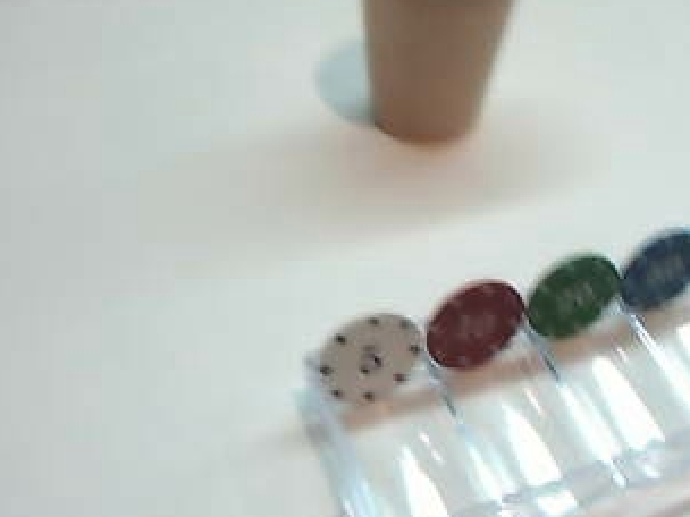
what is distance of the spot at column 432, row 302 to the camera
15.7 in.

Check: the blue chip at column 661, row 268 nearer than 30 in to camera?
Yes.

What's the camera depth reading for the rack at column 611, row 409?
14.4 in.

